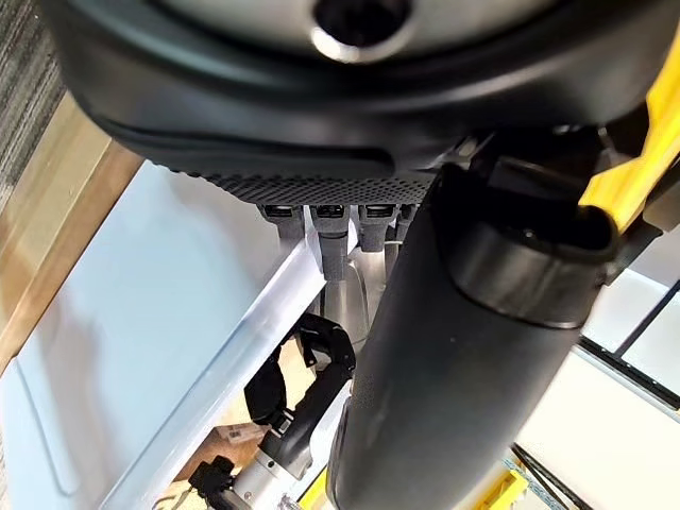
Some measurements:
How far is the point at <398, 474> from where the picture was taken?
The distance from the camera to the point at <398, 474> is 3.1 inches.
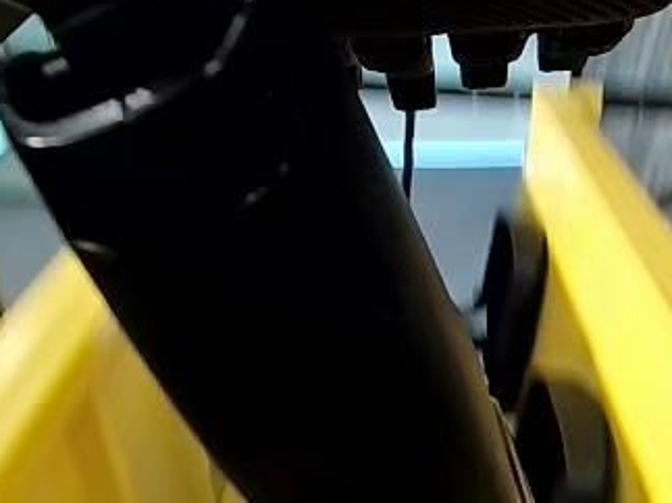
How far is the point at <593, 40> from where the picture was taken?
The distance from the camera to the point at <593, 40> is 3.8 inches.
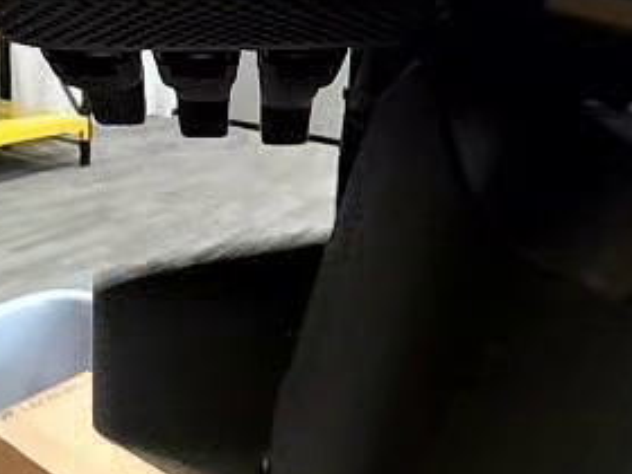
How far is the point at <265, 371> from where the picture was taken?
The distance from the camera to the point at <265, 371> is 5.1 inches.
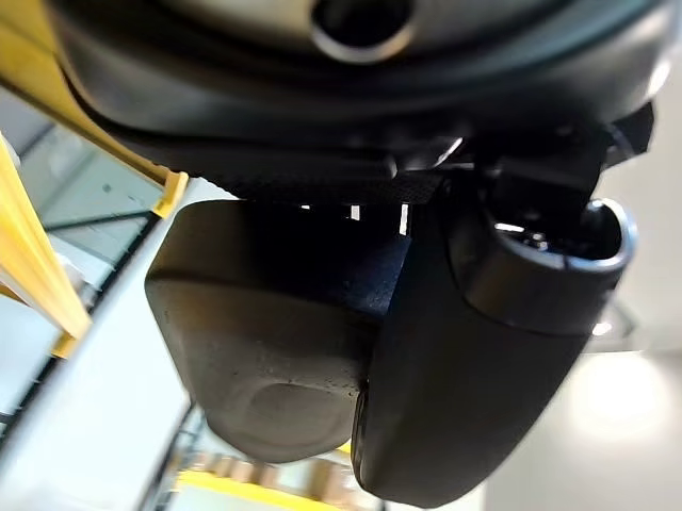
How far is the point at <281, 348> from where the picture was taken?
The distance from the camera to the point at <281, 348> is 3.6 inches.
